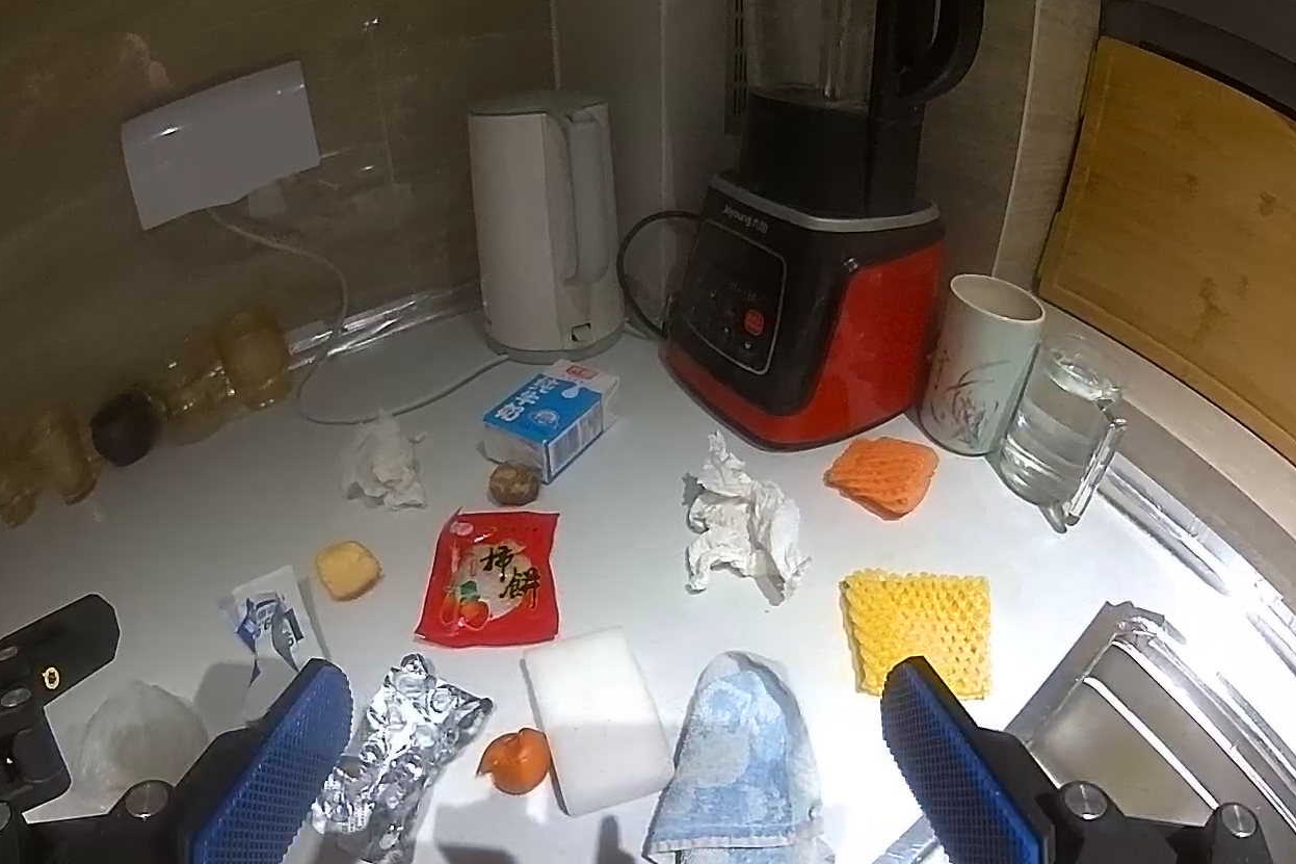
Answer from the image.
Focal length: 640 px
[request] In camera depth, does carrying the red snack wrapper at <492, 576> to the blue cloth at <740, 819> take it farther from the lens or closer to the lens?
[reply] closer
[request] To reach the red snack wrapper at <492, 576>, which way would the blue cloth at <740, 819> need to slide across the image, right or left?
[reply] left
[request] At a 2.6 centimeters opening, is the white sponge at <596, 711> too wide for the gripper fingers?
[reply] yes
